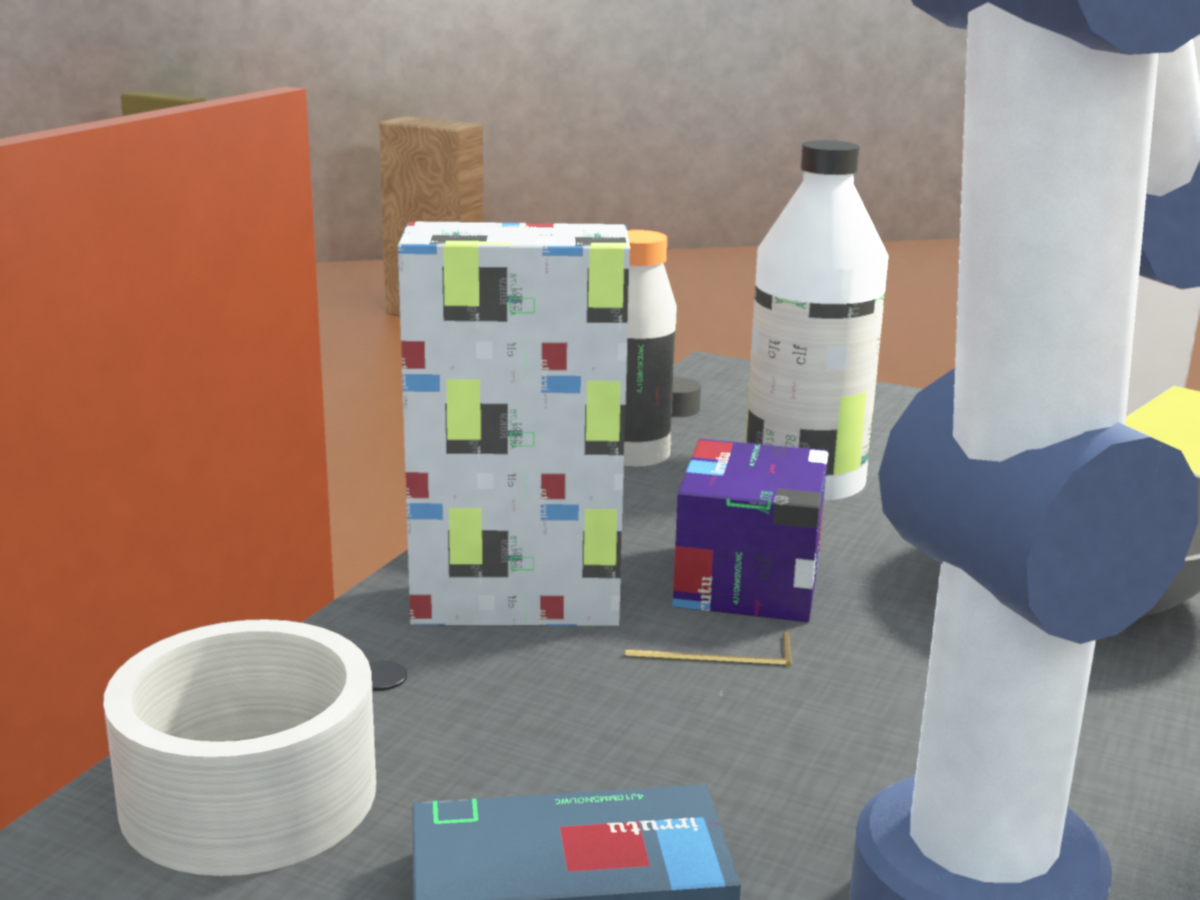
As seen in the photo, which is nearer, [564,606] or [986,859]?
[986,859]

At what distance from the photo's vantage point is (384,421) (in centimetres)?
262.2

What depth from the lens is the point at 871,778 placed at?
551 millimetres

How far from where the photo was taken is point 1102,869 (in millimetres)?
449

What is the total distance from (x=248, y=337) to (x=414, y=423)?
0.549 meters

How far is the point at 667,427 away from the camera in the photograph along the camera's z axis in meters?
0.839

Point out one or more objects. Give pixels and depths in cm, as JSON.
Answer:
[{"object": "coin", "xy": [387, 675], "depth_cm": 61.0}, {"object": "bottle", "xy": [819, 321], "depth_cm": 75.6}]

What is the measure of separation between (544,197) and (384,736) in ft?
10.706

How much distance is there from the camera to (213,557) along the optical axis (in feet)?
3.726

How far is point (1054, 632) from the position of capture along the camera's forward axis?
15.44 inches

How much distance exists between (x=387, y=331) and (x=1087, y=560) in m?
2.823

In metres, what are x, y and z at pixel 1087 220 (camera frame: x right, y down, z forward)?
(0.122, -0.058, 0.360)

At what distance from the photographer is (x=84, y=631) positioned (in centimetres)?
102.1

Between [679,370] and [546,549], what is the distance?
14.96 inches

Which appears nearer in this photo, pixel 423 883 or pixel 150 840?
pixel 423 883

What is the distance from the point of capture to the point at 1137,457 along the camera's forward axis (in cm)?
38.2

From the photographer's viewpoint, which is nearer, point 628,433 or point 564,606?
point 564,606

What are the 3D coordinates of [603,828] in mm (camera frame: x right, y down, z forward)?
(1, 127, 483)
